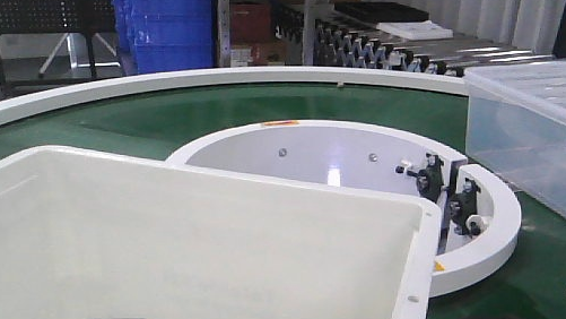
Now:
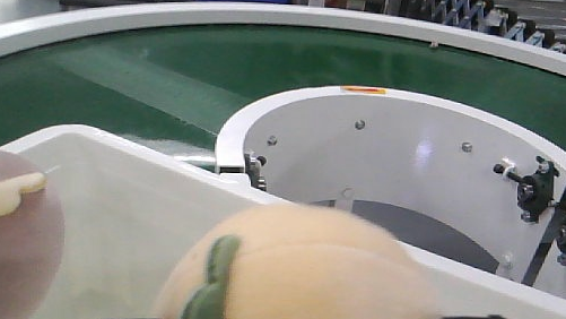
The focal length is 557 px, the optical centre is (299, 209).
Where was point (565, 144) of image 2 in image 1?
[454, 143]
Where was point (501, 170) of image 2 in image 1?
[401, 170]
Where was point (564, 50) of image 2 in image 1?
[454, 75]
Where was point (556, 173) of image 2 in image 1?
[441, 163]
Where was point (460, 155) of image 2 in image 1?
[369, 165]
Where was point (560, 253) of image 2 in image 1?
[455, 225]
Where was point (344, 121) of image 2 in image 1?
[268, 151]
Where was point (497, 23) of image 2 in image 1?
[398, 62]
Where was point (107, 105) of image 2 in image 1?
hidden
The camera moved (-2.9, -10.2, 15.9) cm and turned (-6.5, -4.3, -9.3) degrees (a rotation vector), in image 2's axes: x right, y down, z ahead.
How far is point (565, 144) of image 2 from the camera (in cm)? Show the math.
Match in image 1: (454, 143)
Lens distortion: small
Without the rotation = (454, 143) rotated by (6.5, 4.3, 9.3) degrees = (518, 106)
Parallax in x = 518 − 565 = -47 px
Pixels from centre = 518 − 299 = 219 px
Depth = (focal length × move right − pixels from centre × move ahead) / parallax = (557 × (-2.9) − 219 × 15.9) / (-47) = (-1615.3 − 3482.1) / (-47) = -5097.4 / (-47) = 108.5 cm
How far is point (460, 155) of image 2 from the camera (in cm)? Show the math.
Match in image 1: (369, 165)
Lens distortion: small
Without the rotation = (369, 165) rotated by (6.5, 4.3, 9.3) degrees = (425, 116)
Parallax in y = 116 − 155 = -39 px
Pixels from centre = 116 − 209 = -93 px
Depth = (focal length × move down − pixels from centre × move ahead) / parallax = (557 × (-10.2) − (-93) × 15.9) / (-39) = (-5681.4 − (-1478.7)) / (-39) = -4202.7 / (-39) = 107.8 cm
